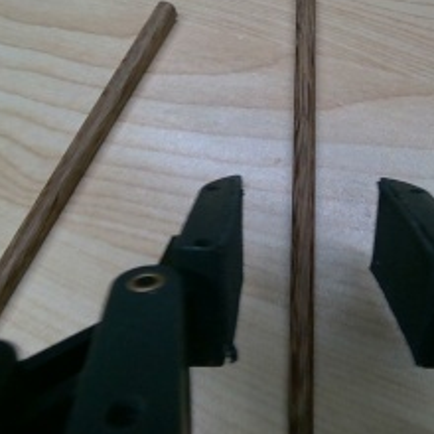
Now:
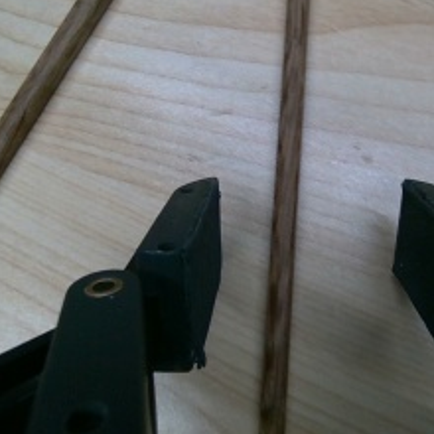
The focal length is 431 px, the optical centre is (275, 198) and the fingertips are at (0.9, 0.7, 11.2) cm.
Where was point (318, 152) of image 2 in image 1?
[331, 221]
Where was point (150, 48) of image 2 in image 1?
[171, 129]
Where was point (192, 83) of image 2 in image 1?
[210, 160]
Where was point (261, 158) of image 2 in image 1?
[277, 229]
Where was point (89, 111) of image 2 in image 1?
[116, 190]
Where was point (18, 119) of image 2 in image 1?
[52, 200]
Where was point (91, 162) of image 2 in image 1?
[118, 239]
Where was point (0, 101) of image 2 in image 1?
[35, 184]
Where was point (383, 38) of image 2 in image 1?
[386, 110]
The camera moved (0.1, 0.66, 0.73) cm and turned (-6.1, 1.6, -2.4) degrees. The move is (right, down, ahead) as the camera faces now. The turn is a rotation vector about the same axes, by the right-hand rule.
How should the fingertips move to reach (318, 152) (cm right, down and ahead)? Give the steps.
Same point in image 1: (331, 221)
Lens distortion: small
Without the rotation = (331, 221) rotated by (6.1, -1.6, 2.4) degrees = (319, 177)
Shift in y = 177 − 152 = 25 px
Pixels from centre = 177 − 198 = -21 px
Depth = (focal length × move down − pixels from centre × move ahead) ÷ shift = (431 × 0.66 − (-21) × 0.73) ÷ 25 = (284.46 − (-15.33)) ÷ 25 = 299.79 ÷ 25 = 12.0 cm
Right of the camera = (x − centre x) × depth ÷ focal length = (318 − 275) × 12.0 ÷ 431 = 1.2 cm
Down from the camera = (y − centre y) × depth ÷ focal length = (152 − 198) × 12.0 ÷ 431 = -1.3 cm
Offset = (right, down, depth) − fingertips = (1.2, -1.3, 12.0) − (0.9, 0.7, 11.2) = (0.3, -2.0, 0.8) cm
Between the fingers? maybe
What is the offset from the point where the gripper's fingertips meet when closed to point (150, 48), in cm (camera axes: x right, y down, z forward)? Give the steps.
Same point in image 1: (171, 129)
Lens distortion: small
Without the rotation = (171, 129) rotated by (6.1, -1.6, 2.4) degrees = (160, 76)
Shift in y = 76 − 48 = 28 px
Pixels from centre = 76 − 198 = -122 px
Depth = (focal length × move down − pixels from centre × move ahead) ÷ shift = (431 × 0.66 − (-122) × 0.73) ÷ 28 = (284.46 − (-89.06)) ÷ 28 = 373.52 ÷ 28 = 13.3 cm
Right of the camera = (x − centre x) × depth ÷ focal length = (150 − 275) × 13.3 ÷ 431 = -3.9 cm
Down from the camera = (y − centre y) × depth ÷ focal length = (48 − 198) × 13.3 ÷ 431 = -4.6 cm
Offset = (right, down, depth) − fingertips = (-3.9, -4.6, 13.3) − (0.9, 0.7, 11.2) = (-4.8, -5.3, 2.1) cm
Between the fingers? no
